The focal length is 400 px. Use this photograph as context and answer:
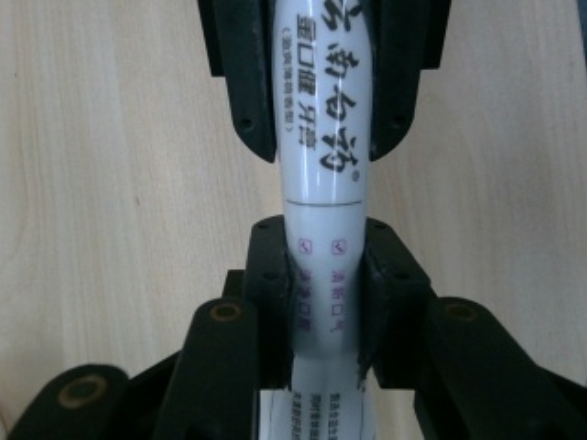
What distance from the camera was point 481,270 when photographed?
162 millimetres

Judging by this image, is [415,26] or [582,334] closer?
[415,26]

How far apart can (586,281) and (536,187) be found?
0.138 feet

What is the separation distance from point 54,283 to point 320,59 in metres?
0.16

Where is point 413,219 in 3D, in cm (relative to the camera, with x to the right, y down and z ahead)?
(4.9, 0.0, 16.4)

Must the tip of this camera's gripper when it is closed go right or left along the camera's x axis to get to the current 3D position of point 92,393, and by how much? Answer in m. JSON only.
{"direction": "left", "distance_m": 0.034}

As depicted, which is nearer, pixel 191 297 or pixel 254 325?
pixel 254 325

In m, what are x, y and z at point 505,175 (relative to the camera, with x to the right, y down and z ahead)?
(0.086, -0.018, 0.162)

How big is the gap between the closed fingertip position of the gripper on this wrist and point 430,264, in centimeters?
7.0

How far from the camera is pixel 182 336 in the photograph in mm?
168

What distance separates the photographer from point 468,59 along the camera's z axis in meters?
0.16

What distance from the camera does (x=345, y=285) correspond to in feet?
0.24

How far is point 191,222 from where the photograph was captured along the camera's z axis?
16.8cm

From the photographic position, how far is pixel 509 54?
163 mm

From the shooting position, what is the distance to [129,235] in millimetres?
169

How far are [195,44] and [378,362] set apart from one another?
0.15 m

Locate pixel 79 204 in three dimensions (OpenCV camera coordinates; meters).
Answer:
(-0.093, -0.007, 0.170)

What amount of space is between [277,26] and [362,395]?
0.07 meters

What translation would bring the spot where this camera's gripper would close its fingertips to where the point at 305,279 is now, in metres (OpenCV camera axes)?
(-0.005, 0.003, -0.043)

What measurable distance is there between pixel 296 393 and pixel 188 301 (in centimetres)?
10.3

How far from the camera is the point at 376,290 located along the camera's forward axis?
0.07 m

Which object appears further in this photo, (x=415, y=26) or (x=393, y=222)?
(x=393, y=222)

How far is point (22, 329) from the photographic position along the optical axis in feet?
0.56

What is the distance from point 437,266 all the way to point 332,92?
12.1 cm

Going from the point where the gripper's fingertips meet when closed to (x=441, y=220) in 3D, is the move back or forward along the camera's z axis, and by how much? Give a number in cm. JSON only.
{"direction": "forward", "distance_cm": 5.0}
